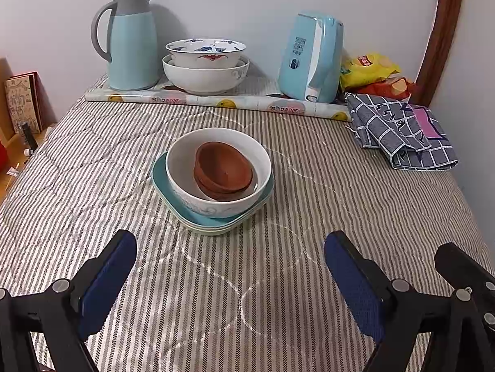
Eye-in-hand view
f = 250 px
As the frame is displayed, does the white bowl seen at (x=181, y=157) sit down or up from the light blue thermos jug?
down
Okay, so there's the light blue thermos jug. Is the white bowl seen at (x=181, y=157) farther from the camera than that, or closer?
closer
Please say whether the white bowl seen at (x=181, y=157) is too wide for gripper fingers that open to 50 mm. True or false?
true
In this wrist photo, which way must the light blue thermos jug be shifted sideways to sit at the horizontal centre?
right
